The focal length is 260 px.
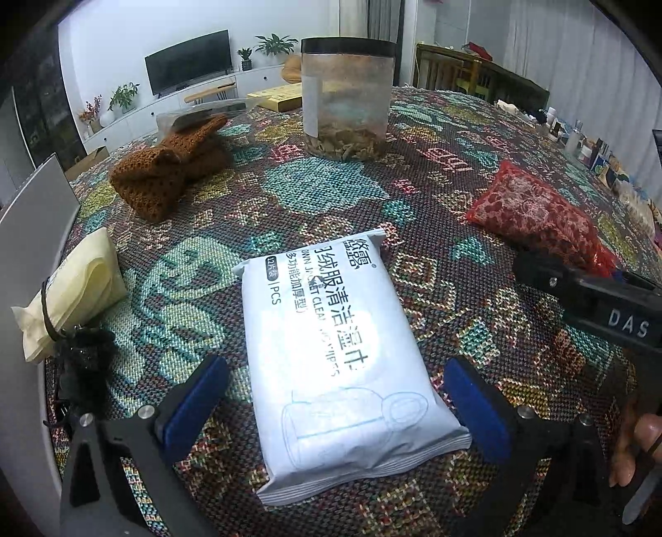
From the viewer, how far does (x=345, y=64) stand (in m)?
0.141

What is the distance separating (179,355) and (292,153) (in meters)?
0.205

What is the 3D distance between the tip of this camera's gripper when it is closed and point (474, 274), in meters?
0.095

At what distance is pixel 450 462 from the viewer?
80mm

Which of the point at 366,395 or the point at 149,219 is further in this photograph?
the point at 149,219

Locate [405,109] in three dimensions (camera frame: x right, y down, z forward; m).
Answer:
(0.116, -0.283, 0.332)

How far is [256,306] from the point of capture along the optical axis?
0.343 ft

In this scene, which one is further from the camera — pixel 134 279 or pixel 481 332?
pixel 134 279

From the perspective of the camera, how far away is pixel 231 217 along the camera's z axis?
6.71 inches

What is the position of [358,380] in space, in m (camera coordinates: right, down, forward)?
(0.008, 0.033, 0.082)

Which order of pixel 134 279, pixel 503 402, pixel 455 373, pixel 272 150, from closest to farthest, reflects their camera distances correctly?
pixel 503 402
pixel 455 373
pixel 134 279
pixel 272 150

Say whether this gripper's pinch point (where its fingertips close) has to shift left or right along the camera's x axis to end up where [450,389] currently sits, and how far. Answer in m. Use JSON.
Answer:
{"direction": "right", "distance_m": 0.050}

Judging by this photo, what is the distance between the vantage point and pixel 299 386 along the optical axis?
83 mm

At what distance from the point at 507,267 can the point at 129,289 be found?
25.7 centimetres

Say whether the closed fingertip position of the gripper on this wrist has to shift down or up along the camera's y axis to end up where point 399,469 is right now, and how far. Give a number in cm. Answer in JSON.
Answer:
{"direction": "down", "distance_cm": 3.4}

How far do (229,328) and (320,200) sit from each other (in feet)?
0.362

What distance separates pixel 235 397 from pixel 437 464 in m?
0.093

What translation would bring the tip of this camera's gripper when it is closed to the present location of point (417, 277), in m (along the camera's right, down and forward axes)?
(0.047, -0.038, 0.007)

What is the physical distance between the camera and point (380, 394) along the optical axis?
79 millimetres

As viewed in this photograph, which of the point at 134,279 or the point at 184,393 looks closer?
the point at 184,393

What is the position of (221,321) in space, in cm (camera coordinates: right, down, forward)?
(-5.9, 2.0, 12.2)

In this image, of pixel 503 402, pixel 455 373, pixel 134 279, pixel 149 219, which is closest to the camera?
pixel 503 402

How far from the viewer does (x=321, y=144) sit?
20.5cm

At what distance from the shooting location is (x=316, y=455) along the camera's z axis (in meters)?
0.069

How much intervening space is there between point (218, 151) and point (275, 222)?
0.369ft

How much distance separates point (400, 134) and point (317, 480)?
0.323 meters

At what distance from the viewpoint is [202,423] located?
76 millimetres
